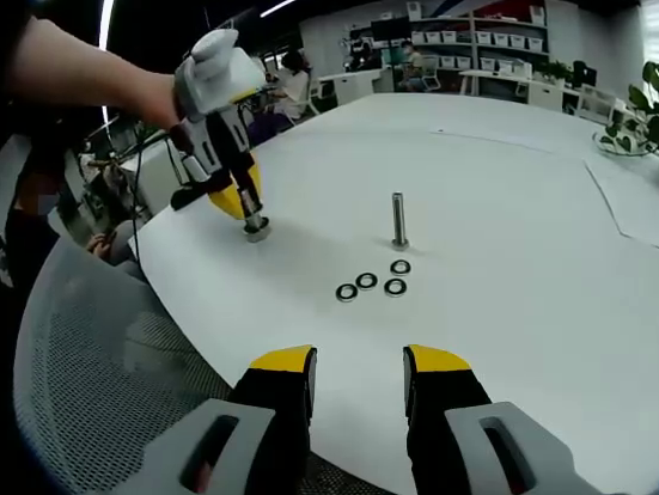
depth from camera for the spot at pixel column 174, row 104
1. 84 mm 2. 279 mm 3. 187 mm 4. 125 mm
3
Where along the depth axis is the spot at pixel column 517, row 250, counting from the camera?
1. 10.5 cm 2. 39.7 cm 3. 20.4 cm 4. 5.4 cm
3
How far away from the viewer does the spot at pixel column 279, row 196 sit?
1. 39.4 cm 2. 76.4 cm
1
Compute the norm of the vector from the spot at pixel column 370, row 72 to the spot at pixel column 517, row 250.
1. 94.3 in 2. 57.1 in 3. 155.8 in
3
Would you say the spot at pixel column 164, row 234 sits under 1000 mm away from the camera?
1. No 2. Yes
2
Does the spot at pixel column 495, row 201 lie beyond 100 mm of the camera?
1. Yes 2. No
1
